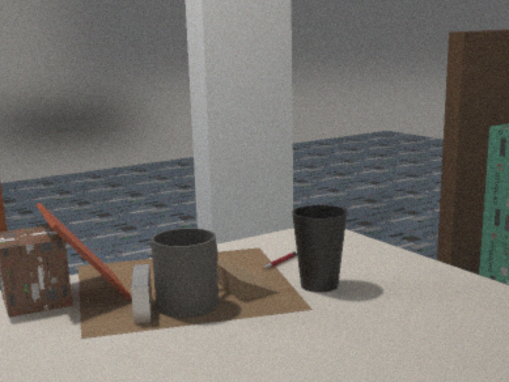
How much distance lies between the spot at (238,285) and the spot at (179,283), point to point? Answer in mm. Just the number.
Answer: 96
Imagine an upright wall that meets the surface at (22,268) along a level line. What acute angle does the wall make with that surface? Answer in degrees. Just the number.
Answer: 0
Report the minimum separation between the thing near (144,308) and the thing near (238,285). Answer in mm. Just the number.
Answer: 104
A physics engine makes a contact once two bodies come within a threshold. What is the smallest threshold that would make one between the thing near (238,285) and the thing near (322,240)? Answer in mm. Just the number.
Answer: 35
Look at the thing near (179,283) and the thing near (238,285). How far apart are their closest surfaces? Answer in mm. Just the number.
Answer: 9
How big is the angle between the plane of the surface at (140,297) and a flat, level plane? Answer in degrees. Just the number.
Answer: 90
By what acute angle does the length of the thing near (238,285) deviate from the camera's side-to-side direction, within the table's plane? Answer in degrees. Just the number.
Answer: 65
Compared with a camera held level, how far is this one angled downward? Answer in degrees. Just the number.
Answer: 13
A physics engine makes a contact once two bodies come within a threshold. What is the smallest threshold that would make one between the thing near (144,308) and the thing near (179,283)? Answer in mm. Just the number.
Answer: 6
